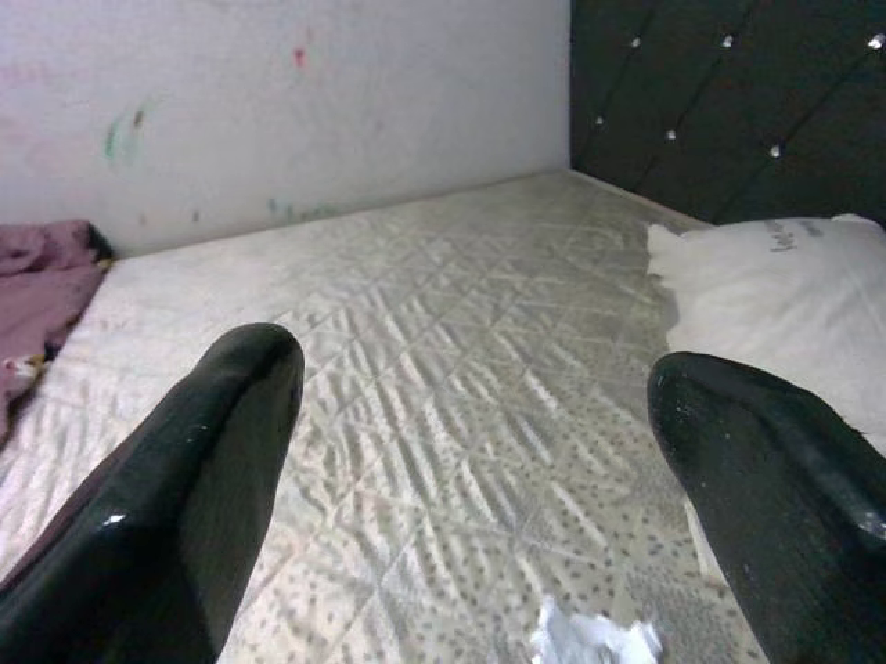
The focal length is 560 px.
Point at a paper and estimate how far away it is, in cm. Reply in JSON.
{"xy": [594, 639], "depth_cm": 42.6}
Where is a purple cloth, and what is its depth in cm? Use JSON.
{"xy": [42, 275], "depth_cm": 113.5}
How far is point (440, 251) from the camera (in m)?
1.146
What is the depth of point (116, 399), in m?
0.800
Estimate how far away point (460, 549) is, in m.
0.527
